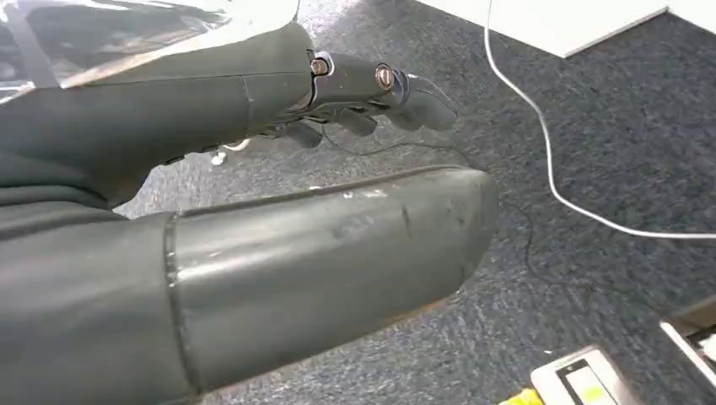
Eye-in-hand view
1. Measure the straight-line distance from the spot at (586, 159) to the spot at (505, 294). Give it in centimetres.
34.6 cm
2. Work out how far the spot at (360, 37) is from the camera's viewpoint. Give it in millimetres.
1261 mm
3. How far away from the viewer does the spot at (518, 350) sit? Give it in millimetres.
588 mm
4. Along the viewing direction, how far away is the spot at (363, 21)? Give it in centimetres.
131.5 cm
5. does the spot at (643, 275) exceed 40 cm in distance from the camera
yes
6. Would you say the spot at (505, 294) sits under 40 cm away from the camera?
no
